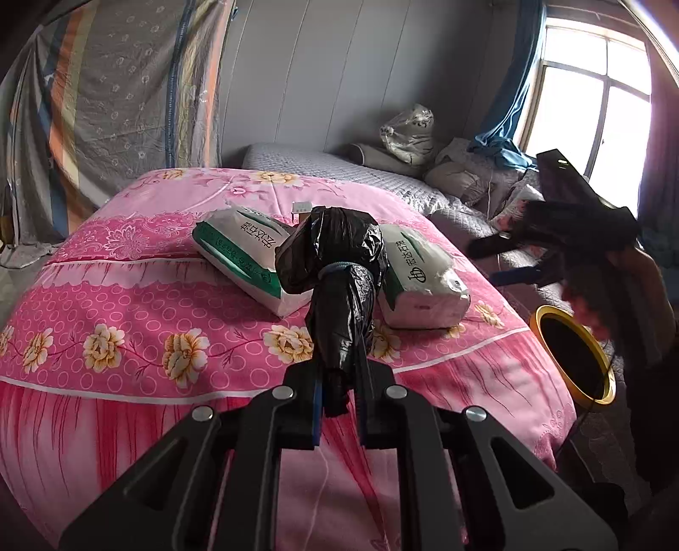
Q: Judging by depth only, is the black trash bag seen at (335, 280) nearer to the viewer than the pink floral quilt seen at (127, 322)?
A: Yes
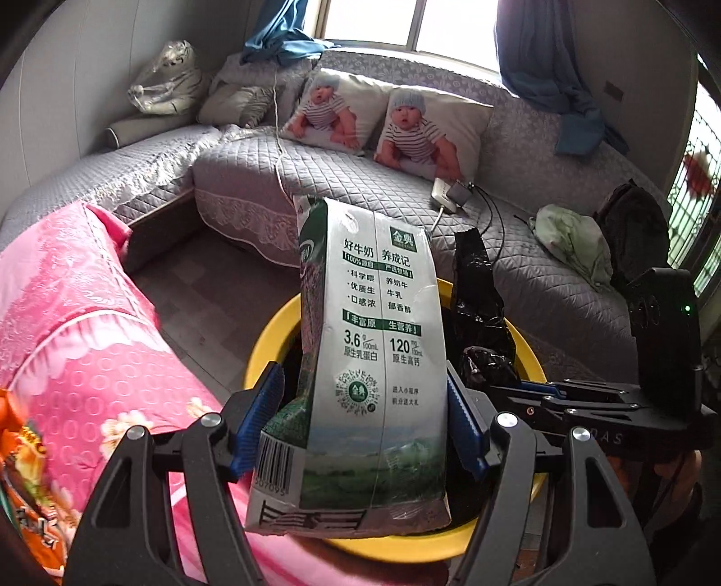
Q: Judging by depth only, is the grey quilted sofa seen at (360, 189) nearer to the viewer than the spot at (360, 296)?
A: No
